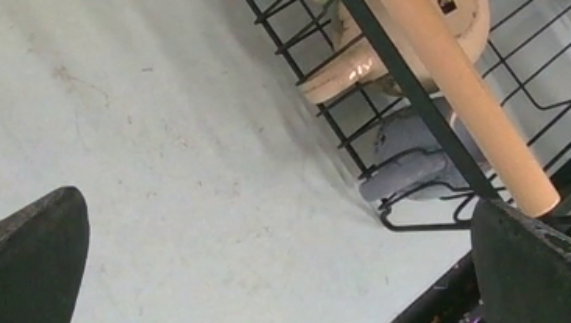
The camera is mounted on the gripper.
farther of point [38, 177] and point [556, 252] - point [38, 177]
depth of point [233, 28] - 48.4 cm
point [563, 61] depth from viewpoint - 60.7 cm
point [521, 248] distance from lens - 11.8 cm
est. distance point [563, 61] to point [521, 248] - 54.4 cm
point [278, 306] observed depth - 45.8 cm
